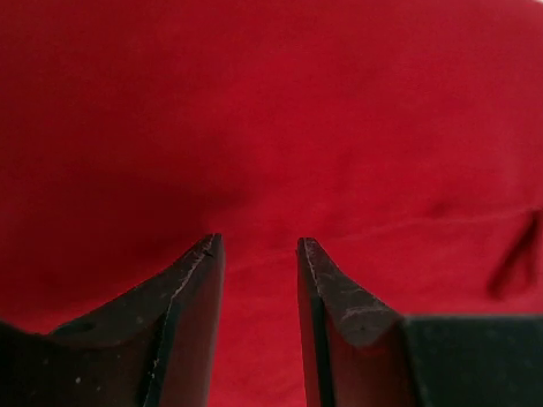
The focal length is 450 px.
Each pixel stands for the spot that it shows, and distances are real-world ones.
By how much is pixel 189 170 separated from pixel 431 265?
0.173m

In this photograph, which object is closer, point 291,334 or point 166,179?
point 166,179

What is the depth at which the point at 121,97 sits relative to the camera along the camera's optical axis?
0.123 meters

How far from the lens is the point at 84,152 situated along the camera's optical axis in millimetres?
125

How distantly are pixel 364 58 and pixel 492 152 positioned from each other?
0.362ft

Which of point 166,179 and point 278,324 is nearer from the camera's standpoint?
point 166,179

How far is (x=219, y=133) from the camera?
146 mm

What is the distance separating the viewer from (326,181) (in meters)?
0.179

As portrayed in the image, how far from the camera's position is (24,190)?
4.77 inches

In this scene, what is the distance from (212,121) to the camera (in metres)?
0.143

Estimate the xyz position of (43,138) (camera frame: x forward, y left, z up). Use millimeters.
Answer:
(117, 59, 17)

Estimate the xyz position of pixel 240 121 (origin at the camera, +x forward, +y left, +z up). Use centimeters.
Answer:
(14.8, 1.0, 2.7)

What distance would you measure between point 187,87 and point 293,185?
5.8cm

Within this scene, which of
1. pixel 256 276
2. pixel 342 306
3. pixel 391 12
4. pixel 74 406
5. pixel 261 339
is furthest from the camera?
pixel 261 339

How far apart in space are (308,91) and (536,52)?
14.1 centimetres

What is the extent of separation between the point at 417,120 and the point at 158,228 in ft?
0.385

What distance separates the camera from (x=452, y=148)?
0.696 ft

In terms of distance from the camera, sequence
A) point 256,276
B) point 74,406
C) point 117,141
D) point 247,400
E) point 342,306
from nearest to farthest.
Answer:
point 74,406 → point 342,306 → point 117,141 → point 256,276 → point 247,400

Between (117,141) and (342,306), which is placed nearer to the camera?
(342,306)

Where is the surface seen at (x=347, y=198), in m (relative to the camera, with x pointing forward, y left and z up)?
(0.191, -0.032, 0.002)

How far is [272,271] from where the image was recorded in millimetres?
188

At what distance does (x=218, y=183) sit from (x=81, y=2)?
2.73 inches

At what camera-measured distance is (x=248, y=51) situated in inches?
5.44
